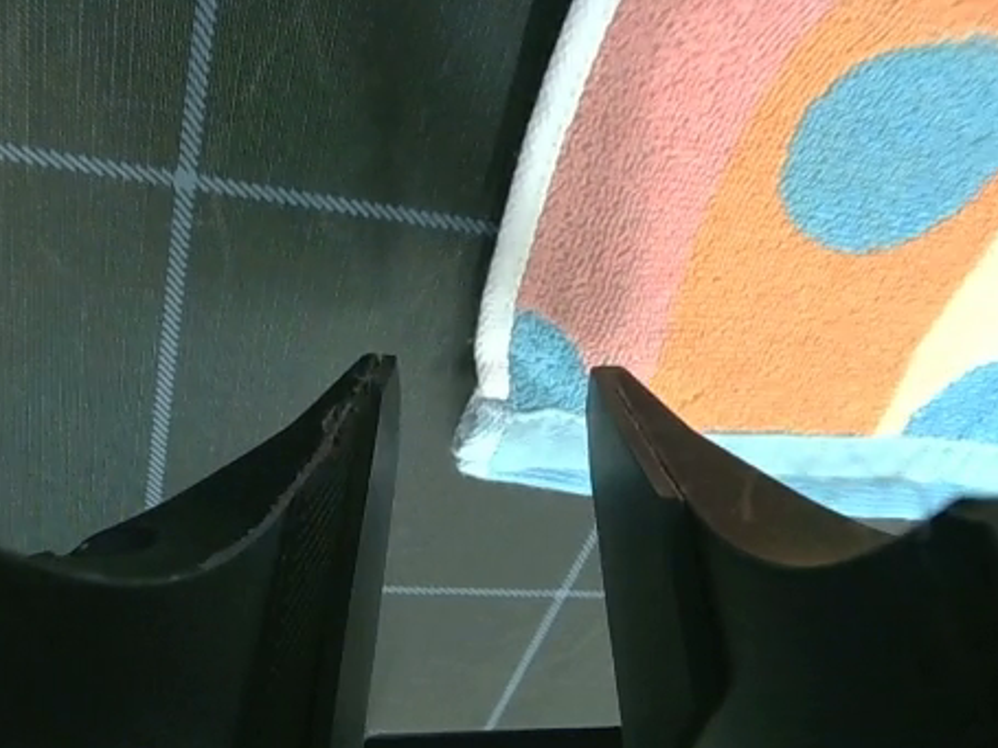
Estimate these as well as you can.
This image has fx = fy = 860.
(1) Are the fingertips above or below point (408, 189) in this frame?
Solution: Below
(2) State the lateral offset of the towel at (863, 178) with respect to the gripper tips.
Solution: Right by 6.7 centimeters
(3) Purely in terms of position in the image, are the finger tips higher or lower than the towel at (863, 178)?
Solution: Lower
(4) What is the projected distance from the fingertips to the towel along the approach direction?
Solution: About 3.0 centimeters
